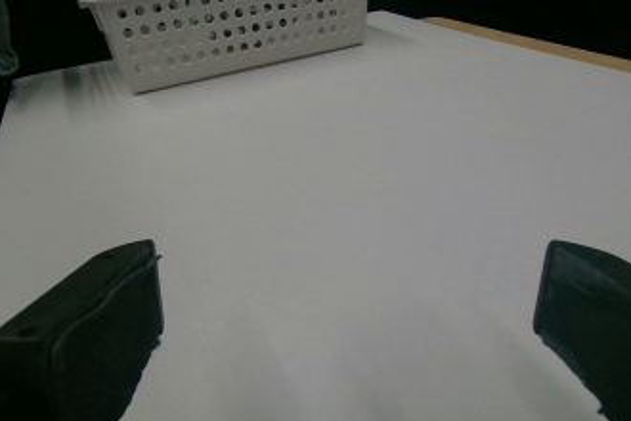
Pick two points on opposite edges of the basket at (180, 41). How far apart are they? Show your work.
True size ≈ 24.3 cm
Opposite edges: (109, 45), (345, 45)
Size in the image = 345 - 109 = 236 px
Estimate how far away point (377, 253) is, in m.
0.191
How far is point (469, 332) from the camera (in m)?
0.153
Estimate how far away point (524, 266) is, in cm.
17.8
